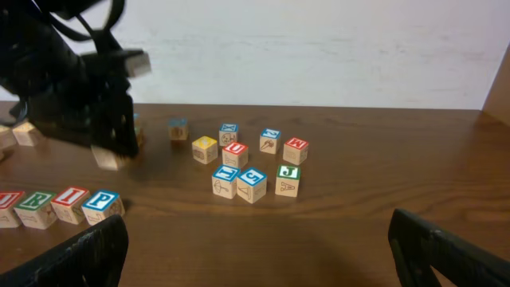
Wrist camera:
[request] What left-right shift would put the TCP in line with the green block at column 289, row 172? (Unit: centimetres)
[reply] 4.9 centimetres to the right
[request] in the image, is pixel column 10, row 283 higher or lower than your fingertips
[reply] Lower
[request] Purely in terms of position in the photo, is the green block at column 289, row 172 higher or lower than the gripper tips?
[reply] Higher
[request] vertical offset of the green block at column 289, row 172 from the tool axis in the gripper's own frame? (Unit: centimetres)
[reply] 11.2 centimetres down
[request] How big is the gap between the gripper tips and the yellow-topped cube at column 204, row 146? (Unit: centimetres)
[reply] About 32.0 centimetres
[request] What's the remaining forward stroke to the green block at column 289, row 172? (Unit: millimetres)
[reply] About 232 millimetres
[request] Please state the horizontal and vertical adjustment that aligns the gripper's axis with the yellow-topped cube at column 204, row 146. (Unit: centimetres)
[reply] 7.7 centimetres to the left, 10.2 centimetres down
